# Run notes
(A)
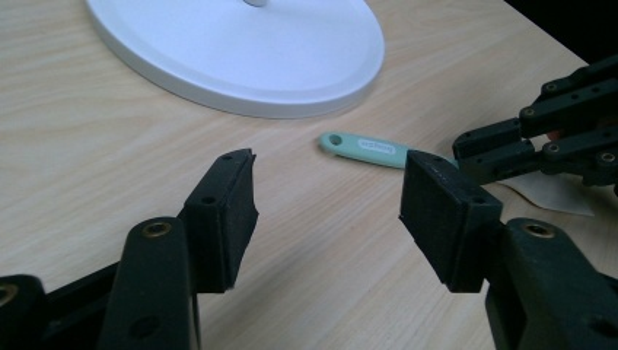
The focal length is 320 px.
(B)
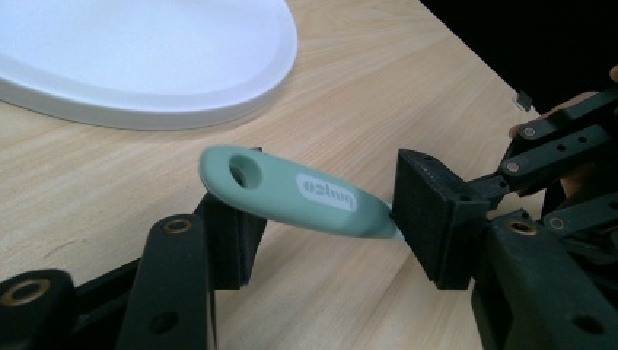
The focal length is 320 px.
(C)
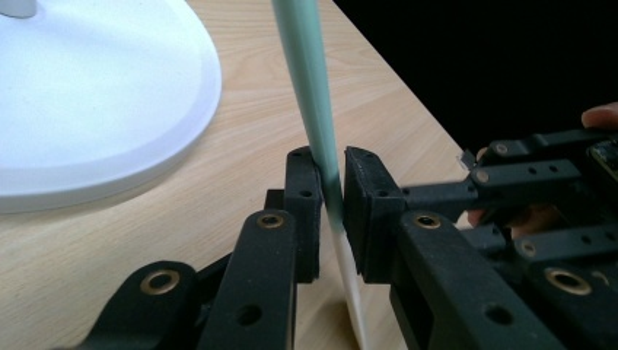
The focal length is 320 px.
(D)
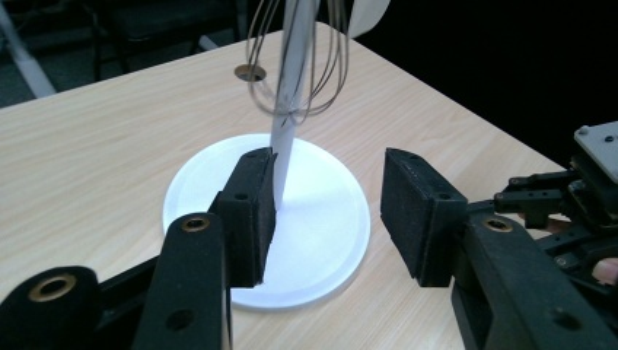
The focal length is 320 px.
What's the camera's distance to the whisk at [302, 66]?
0.211 metres from the camera.

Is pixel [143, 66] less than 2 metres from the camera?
yes

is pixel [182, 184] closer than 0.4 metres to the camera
yes

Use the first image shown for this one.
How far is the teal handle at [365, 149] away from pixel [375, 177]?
Just about 0.018 metres.

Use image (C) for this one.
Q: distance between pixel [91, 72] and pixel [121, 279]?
Straight line: 0.102 metres.

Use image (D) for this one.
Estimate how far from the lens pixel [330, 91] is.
Depth: 0.498 metres.

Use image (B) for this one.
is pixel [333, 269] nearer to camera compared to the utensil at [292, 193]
no

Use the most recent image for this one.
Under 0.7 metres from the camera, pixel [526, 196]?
yes

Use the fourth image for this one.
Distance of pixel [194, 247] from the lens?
Its depth is about 0.065 metres.

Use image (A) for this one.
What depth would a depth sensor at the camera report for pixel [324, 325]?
Estimated at 0.132 metres.

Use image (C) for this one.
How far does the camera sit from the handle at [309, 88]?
About 0.077 metres.

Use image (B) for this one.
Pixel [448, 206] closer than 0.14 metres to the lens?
yes

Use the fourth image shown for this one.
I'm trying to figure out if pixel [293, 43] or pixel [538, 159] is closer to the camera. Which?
It's pixel [293, 43].

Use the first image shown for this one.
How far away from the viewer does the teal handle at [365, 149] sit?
About 0.182 metres.

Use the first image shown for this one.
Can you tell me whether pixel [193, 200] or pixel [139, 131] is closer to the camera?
Closer: pixel [193, 200]

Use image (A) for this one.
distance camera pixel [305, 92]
Maybe 0.190 metres.

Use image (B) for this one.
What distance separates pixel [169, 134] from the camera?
0.148 metres or so.

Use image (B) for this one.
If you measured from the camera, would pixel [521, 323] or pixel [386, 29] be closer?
Pixel [521, 323] is nearer the lens.

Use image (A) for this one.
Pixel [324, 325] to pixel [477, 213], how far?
Somewhere around 0.087 metres.

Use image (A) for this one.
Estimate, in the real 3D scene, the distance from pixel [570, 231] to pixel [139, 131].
About 0.279 metres.

